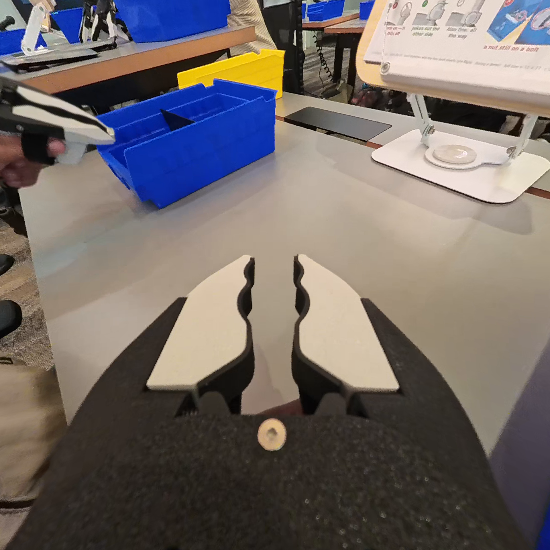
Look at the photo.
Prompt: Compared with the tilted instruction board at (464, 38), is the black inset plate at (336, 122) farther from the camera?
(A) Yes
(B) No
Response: A

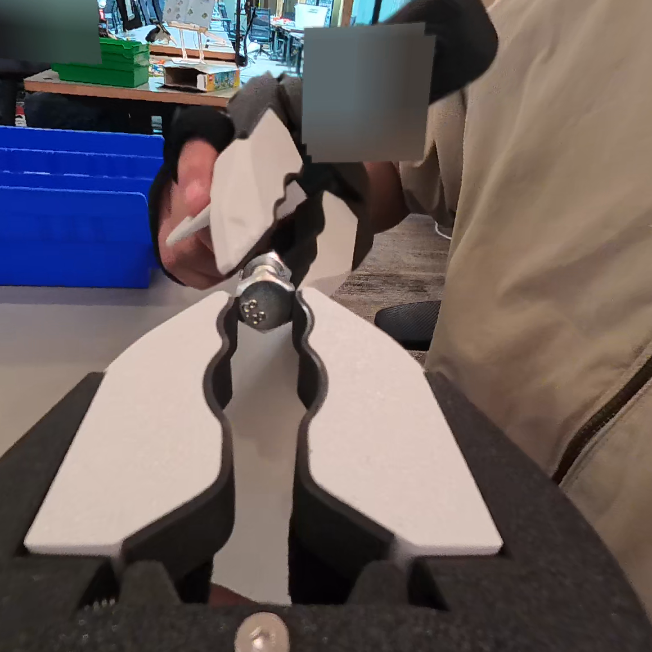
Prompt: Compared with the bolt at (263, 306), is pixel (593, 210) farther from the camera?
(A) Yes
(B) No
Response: A

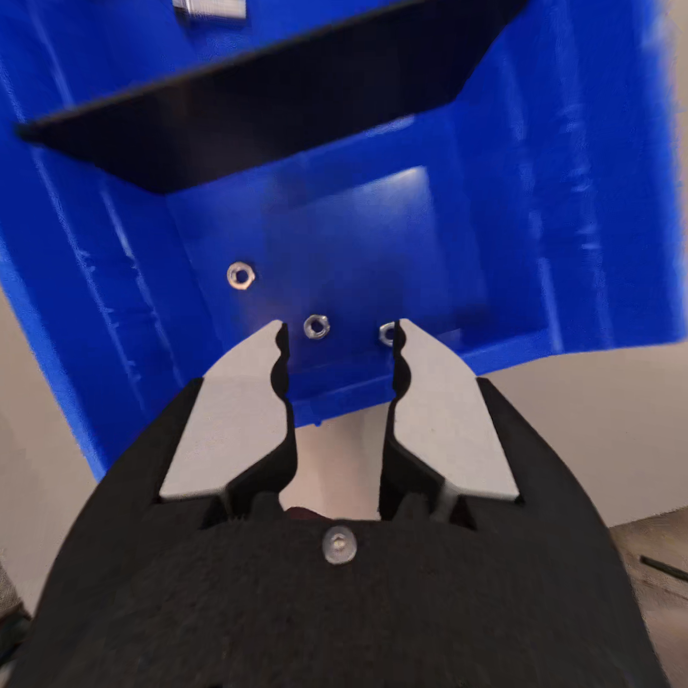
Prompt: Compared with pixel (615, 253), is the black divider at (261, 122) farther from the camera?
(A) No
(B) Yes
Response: B

